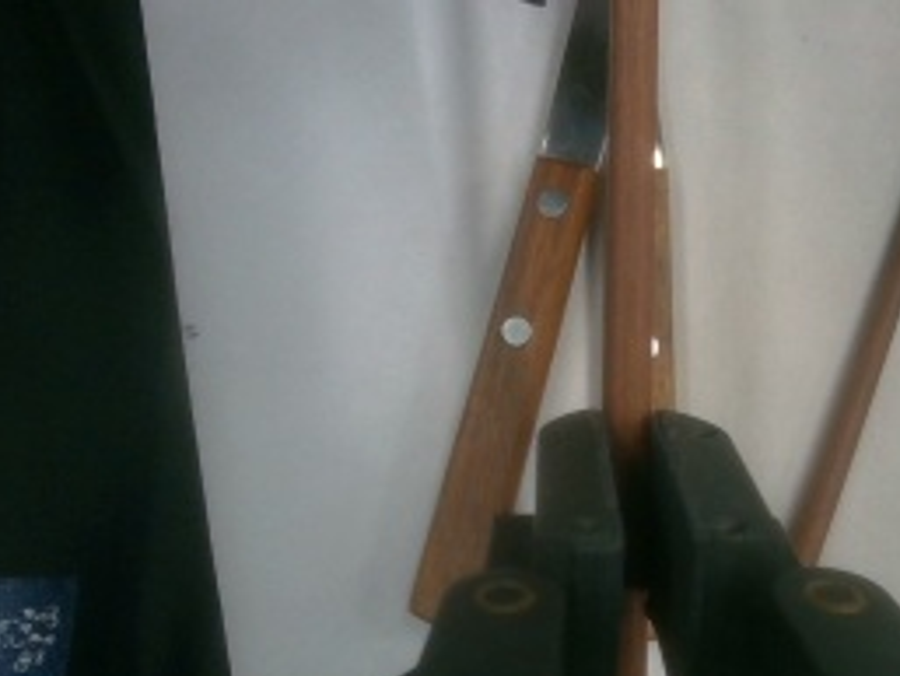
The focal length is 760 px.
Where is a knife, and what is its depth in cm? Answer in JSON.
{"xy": [502, 411], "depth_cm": 15.3}
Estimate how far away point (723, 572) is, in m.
0.072
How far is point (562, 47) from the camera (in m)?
0.166
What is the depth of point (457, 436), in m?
0.155
